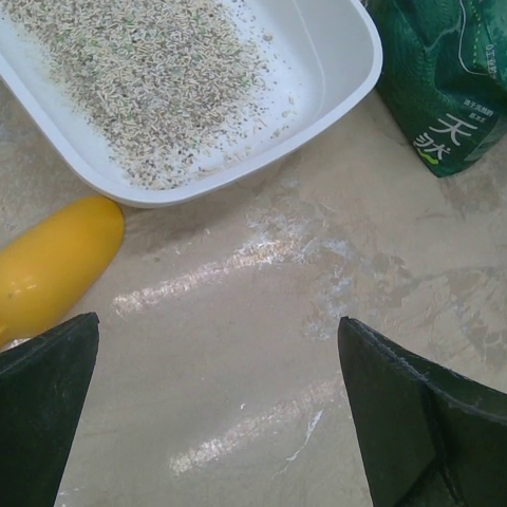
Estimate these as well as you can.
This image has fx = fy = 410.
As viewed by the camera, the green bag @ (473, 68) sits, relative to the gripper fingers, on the right.
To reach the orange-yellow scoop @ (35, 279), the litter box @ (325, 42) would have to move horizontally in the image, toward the left.
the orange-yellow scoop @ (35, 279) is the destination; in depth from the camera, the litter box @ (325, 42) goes closer
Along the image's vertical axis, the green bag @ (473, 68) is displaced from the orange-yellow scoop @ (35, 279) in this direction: up.
